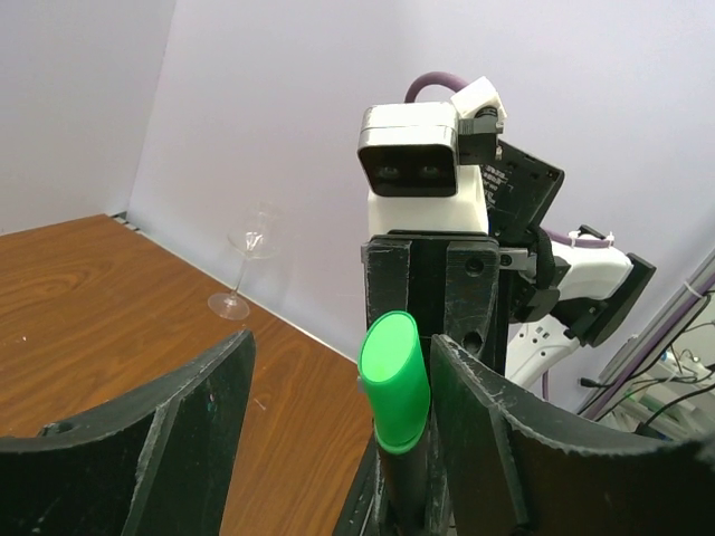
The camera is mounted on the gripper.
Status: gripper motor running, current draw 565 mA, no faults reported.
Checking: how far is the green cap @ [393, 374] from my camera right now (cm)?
11.6 cm
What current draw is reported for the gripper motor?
565 mA
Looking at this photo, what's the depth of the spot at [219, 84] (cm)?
83.5 cm
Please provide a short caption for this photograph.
Robotic arm beside a wooden tabletop
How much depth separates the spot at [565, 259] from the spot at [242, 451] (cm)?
19.0 cm
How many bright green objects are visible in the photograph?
There is one bright green object.
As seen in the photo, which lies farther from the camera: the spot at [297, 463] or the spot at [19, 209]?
the spot at [19, 209]
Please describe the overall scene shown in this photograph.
A black and white robotic arm stands beside a brown wood-grain surface, with pale walls behind it. A clear stemmed glass stands on the surface near the wall, and a bright green cylindrical object appears in the foreground between dark gripper fingers. Several cables are visible at the right.
